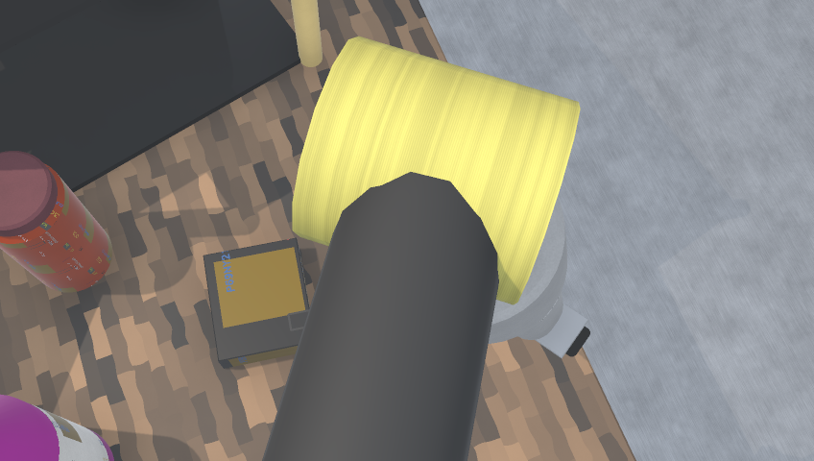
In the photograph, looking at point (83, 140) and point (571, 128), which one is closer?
point (571, 128)

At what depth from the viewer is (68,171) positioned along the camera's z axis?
69.1 centimetres

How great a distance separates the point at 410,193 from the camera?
0.734ft

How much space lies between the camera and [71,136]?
0.702m

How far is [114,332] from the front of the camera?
652 mm

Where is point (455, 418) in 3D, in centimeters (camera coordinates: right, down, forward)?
(1.2, 4.5, 20.2)

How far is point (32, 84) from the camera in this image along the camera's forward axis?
0.717 meters

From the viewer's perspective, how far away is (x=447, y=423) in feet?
0.652

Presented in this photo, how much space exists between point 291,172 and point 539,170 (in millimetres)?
499

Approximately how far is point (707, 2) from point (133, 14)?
4.006 feet

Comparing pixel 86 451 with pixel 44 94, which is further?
pixel 44 94

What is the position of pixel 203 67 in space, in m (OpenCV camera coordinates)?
(-0.174, -0.140, 0.730)

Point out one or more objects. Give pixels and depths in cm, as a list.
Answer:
- box (256, 302): 63.8 cm

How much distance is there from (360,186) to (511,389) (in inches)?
17.69

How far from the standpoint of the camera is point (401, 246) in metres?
0.215

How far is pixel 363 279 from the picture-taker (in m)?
0.212

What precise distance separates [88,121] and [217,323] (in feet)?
0.708

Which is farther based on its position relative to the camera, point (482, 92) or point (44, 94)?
point (44, 94)
